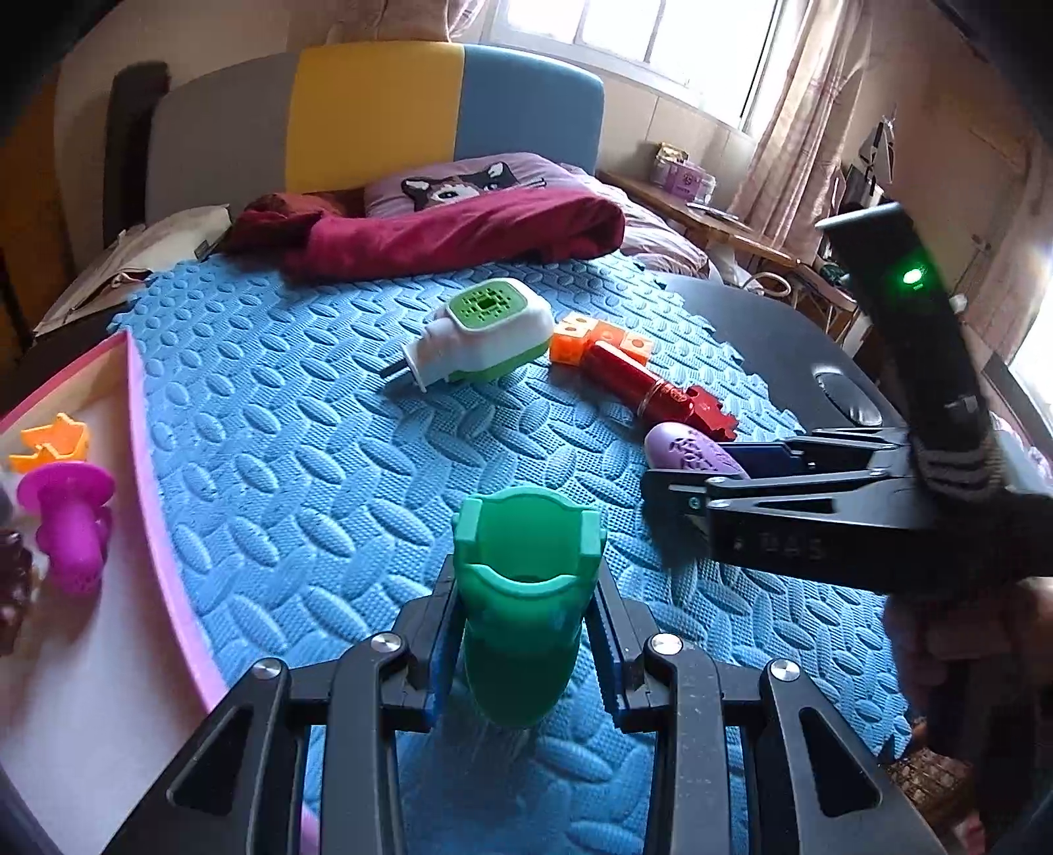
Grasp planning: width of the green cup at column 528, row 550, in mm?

28 mm

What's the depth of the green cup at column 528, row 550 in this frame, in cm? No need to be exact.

10 cm

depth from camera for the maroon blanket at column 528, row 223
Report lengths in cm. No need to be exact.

31 cm

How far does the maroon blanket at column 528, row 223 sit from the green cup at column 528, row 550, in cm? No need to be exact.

30 cm

